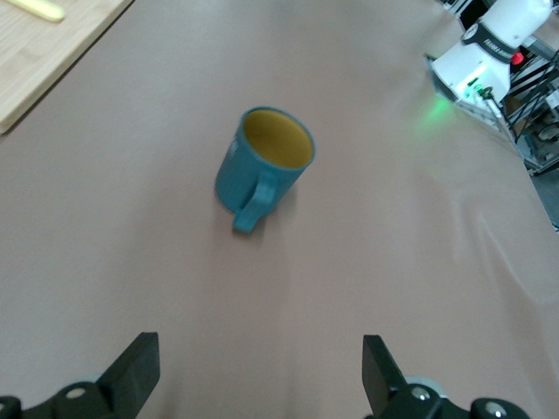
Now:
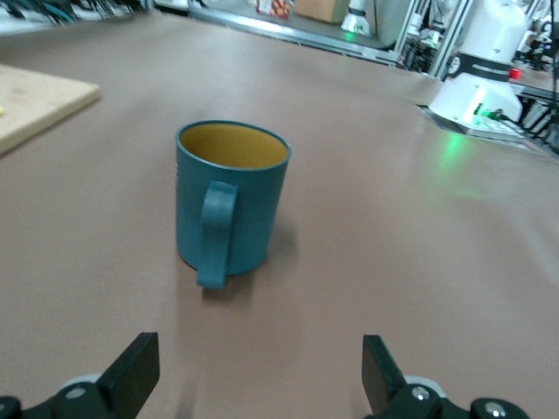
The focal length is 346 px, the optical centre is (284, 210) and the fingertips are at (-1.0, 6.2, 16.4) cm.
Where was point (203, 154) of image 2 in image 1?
[256, 143]
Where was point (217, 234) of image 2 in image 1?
[258, 209]
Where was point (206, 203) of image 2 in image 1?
[255, 197]
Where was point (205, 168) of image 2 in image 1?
[258, 163]
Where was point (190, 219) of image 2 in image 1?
[235, 184]
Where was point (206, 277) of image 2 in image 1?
[241, 227]
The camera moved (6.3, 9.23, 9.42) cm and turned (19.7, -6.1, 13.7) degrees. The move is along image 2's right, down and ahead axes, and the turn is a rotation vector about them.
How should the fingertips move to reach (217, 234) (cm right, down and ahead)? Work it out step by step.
In image 1: (258, 209)
Lens distortion: small
Corrected for the turn = (258, 209) rotated by (-19.7, 6.1, -13.7) degrees = (310, 334)
Parallax in y = 334 - 234 = 100 px
Pixels from centre = 334 - 210 = 124 px
Depth = (focal length × move down - pixels from centre × move ahead) / parallax = (346 × 9.23 - 124 × 9.42) / 100 = (3193.58 - 1168.08) / 100 = 2025.5 / 100 = 20.3 cm
Right of the camera = (x - centre x) × depth / focal length = (217 - 284) × 20.3 / 346 = -3.9 cm
Down from the camera = (y - centre y) × depth / focal length = (234 - 210) × 20.3 / 346 = 1.4 cm
Offset = (right, down, depth) - fingertips = (-3.9, 1.4, 20.3) - (-1.0, 6.2, 16.4) = (-2.9, -4.8, 3.9) cm
Between the fingers? no
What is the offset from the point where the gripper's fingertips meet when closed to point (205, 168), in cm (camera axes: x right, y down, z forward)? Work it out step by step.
In image 1: (258, 163)
Lens distortion: small
Corrected for the turn = (258, 163) rotated by (-19.7, 6.1, -13.7) degrees = (299, 285)
Parallax in y = 285 - 168 = 117 px
Pixels from centre = 285 - 210 = 75 px
Depth = (focal length × move down - pixels from centre × move ahead) / parallax = (346 × 9.23 - 75 × 9.42) / 117 = (3193.58 - 706.5) / 117 = 2487.08 / 117 = 21.3 cm
Right of the camera = (x - centre x) × depth / focal length = (205 - 284) × 21.3 / 346 = -4.9 cm
Down from the camera = (y - centre y) × depth / focal length = (168 - 210) × 21.3 / 346 = -2.6 cm
Offset = (right, down, depth) - fingertips = (-4.9, -2.6, 21.3) - (-1.0, 6.2, 16.4) = (-3.9, -8.8, 4.9) cm
Between the fingers? no
